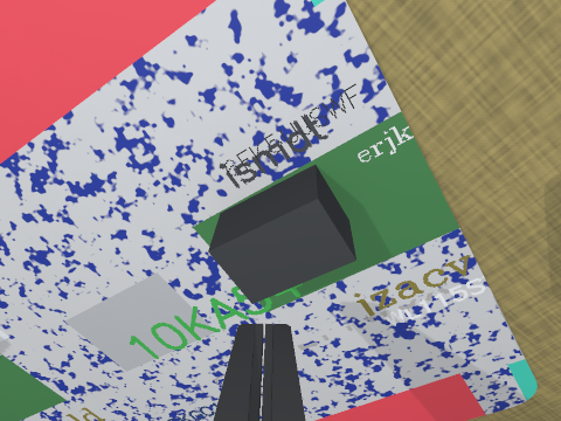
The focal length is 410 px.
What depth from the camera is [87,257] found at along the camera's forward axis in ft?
0.576

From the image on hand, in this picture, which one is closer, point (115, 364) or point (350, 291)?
point (350, 291)

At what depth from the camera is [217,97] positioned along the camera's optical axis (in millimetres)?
137

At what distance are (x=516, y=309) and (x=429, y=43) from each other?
4.92 inches

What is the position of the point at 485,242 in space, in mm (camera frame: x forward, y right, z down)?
(166, 82, 13)

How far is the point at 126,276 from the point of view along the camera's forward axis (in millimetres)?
180

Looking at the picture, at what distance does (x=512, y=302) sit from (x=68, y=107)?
0.638 ft

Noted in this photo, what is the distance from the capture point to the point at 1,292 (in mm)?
189

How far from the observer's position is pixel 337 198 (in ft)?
0.509

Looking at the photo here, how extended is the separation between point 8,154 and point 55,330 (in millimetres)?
93

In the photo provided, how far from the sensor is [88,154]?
0.493 ft

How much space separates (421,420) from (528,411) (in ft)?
0.186

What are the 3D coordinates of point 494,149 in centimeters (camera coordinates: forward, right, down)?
(14.5, 7.5, -2.2)

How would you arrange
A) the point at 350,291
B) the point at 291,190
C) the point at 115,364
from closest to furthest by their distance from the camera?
the point at 291,190, the point at 350,291, the point at 115,364

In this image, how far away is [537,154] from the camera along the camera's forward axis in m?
0.145

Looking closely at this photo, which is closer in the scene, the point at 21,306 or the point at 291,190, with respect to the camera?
the point at 291,190

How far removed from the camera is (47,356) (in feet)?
0.691

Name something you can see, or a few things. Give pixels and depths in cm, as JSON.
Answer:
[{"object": "block", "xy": [283, 236], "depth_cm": 13.5}]
